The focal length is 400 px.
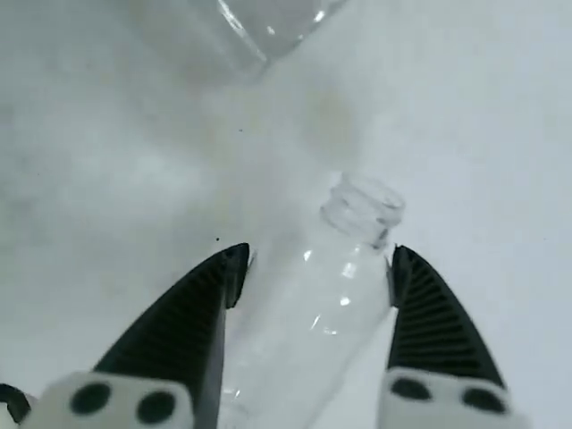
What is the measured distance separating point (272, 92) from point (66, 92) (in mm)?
71

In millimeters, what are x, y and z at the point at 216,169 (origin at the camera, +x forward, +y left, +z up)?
(151, 29, 17)

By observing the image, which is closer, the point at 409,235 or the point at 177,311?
the point at 177,311

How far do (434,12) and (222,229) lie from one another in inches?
4.22

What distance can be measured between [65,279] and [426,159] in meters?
0.154

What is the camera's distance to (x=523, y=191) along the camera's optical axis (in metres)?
0.155

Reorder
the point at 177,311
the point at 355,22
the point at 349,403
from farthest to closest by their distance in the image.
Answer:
the point at 349,403, the point at 355,22, the point at 177,311

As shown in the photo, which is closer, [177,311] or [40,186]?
[177,311]

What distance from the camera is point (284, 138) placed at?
0.146 meters

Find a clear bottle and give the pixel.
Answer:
(331, 286)

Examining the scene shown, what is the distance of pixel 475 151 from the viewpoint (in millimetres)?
149

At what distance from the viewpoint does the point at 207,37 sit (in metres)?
0.134

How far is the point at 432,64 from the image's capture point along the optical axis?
138mm

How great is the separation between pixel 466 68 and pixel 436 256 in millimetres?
72

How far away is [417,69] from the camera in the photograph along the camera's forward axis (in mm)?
139

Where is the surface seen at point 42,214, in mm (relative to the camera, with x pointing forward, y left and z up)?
(158, 98, 0)

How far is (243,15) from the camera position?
0.432ft

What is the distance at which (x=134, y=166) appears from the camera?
0.150m
